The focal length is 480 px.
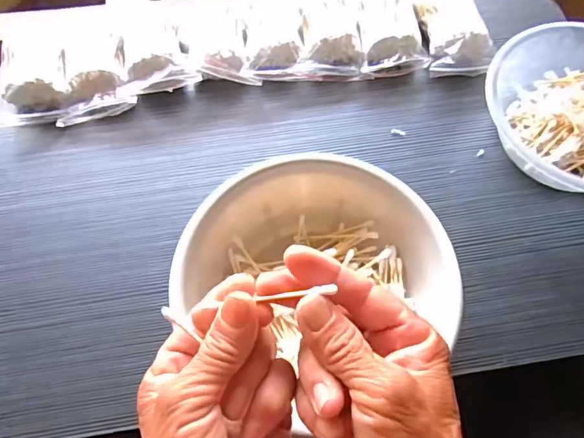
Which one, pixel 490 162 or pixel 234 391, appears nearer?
pixel 234 391

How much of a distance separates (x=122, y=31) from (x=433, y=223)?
0.350 m

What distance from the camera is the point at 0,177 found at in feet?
1.407

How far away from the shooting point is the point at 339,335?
23.0 centimetres

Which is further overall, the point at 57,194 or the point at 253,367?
the point at 57,194

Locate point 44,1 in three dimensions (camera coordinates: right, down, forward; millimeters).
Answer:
(-607, -534, 1169)

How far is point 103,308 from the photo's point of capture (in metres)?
0.414

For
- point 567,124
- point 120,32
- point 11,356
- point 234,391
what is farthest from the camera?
point 120,32

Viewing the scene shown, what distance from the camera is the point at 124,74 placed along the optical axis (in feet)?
1.471

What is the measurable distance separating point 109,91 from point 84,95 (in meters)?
0.026

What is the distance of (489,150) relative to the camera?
43.9cm

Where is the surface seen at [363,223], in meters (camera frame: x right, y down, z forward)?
(0.058, 0.004, 0.392)

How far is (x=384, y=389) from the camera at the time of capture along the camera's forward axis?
211mm

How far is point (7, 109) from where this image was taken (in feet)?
1.475

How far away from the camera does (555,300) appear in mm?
389

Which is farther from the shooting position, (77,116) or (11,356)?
(77,116)

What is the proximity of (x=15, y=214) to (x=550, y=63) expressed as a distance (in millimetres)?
504

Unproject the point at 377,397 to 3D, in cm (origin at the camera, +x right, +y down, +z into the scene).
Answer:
(3.7, 7.7, 21.1)

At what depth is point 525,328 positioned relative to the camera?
380mm

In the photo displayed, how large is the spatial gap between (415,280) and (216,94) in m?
0.265

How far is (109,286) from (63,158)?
0.132 metres

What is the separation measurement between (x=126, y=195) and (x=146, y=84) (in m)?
0.105

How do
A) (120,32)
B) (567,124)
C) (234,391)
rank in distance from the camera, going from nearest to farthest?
1. (234,391)
2. (567,124)
3. (120,32)
